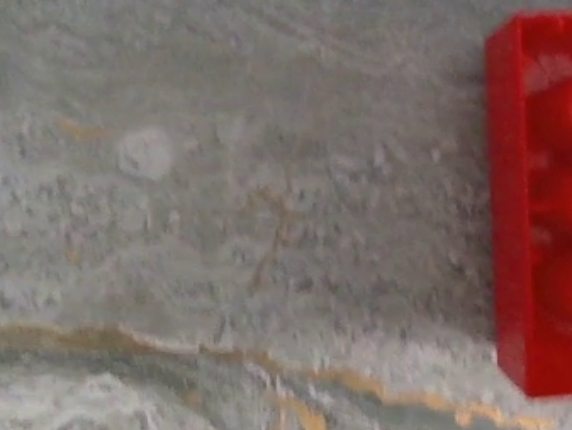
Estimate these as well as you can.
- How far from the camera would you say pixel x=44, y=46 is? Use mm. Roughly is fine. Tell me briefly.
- The camera is separated from pixel x=44, y=46 by 130 millimeters.
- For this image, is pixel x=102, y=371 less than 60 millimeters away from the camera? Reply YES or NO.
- NO
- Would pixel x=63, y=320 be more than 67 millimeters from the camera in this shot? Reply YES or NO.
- YES
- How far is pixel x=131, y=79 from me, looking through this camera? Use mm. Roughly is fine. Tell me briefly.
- From the viewpoint of this photo, pixel x=131, y=79 is 130 millimeters away.
